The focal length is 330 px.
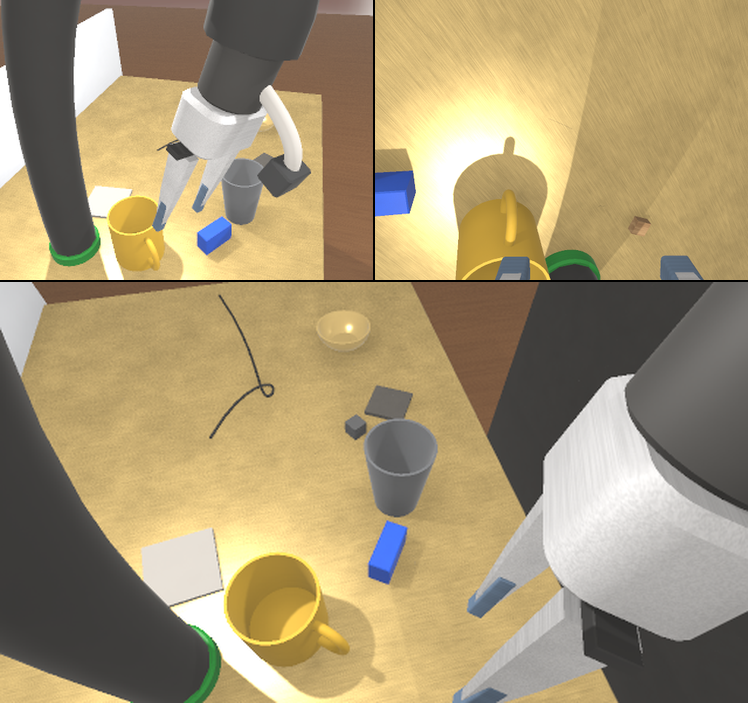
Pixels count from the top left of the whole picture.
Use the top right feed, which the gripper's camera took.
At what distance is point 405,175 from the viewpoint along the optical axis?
0.327 metres

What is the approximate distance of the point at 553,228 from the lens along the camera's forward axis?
41.0 centimetres

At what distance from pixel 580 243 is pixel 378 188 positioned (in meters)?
0.247

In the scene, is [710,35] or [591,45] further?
[710,35]

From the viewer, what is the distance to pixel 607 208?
418 millimetres

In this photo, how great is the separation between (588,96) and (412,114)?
17.6cm

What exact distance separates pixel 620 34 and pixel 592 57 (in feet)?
0.116

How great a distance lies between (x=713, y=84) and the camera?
1.252 feet

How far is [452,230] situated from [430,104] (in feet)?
0.492

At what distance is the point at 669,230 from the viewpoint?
0.459 metres

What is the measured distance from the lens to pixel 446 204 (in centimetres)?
36.4

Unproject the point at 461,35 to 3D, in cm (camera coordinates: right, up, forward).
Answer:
(-9.0, 9.4, 30.0)

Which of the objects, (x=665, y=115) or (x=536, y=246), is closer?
(x=536, y=246)

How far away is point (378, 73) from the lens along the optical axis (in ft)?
0.973

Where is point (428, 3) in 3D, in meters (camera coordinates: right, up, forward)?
(-0.113, 0.117, 0.284)

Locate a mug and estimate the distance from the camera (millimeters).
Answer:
(491, 241), 313 millimeters

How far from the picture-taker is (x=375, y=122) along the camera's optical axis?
0.312 meters

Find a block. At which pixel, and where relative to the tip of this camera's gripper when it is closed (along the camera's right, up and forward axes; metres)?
[394, 193], offset (-0.164, -0.001, 0.179)

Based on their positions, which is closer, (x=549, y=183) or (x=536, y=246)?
(x=536, y=246)
